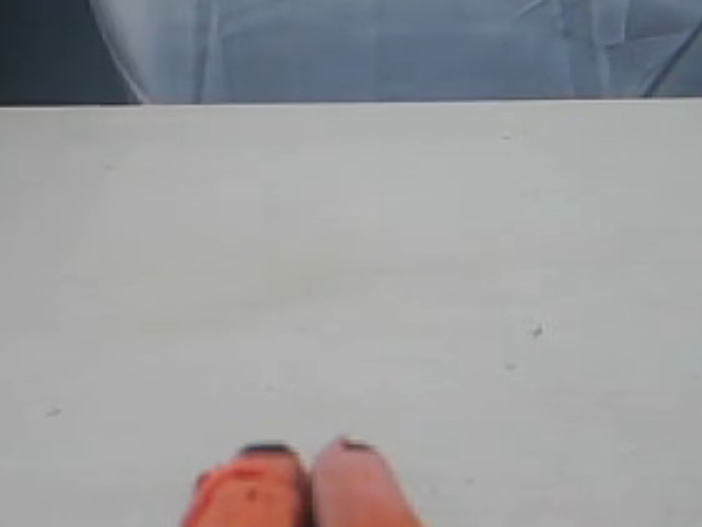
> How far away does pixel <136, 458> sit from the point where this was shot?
428 millimeters
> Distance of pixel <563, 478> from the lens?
418 millimeters
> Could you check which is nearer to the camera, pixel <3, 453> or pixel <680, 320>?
pixel <3, 453>
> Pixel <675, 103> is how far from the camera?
681 millimeters
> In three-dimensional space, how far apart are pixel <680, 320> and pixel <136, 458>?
221 millimeters
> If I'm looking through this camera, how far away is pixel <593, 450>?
430 millimeters
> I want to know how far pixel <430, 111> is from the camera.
676 millimeters
